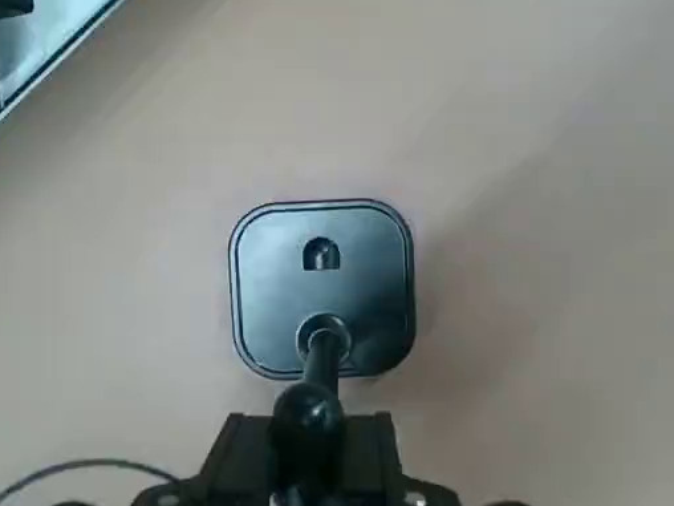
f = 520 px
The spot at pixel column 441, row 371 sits 36.5 centimeters from the camera.
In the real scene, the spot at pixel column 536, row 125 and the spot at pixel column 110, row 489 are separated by 40.2 centimeters, point to point.
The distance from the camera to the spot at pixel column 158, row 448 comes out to 36.4 centimeters.
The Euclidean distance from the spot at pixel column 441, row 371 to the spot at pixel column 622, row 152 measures 20.4 centimeters.
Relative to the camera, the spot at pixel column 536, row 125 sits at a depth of 36.6 centimeters.
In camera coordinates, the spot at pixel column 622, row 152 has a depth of 36.6 centimeters.
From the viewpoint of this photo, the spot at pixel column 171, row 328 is 36.4 centimeters away.
